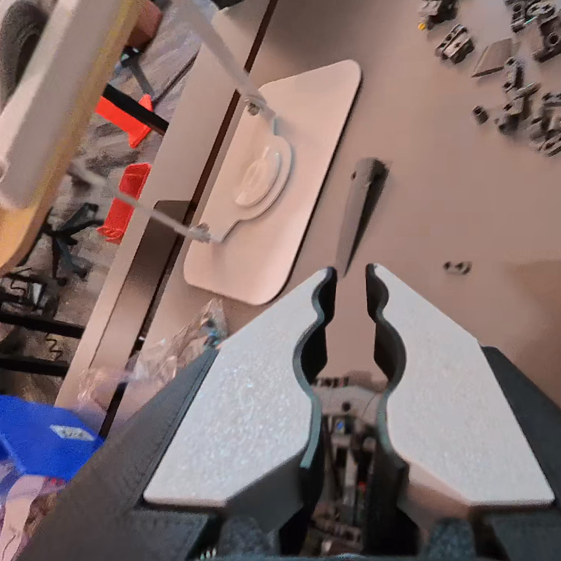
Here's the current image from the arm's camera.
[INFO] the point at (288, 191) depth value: 36 centimetres
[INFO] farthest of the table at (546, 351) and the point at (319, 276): The table at (546, 351)
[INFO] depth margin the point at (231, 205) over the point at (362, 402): 22 centimetres
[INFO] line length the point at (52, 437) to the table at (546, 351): 42 centimetres
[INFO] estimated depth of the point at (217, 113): 53 centimetres
